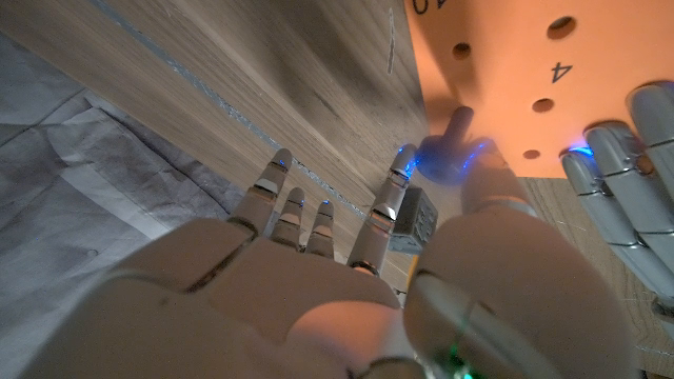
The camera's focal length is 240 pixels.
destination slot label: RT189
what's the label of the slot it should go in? slot RT189
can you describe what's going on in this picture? a robot hand is holding a dark peg-like piece near an orange board with holes and numbers, with another robot hand's fingers at the right.
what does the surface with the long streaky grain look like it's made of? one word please wood
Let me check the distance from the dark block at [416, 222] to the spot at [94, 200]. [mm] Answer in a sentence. The direct distance between the dark block at [416, 222] and the spot at [94, 200] works out to 474 millimetres.
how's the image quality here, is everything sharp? not entirely, the closest parts of the hand look soft and blurry.
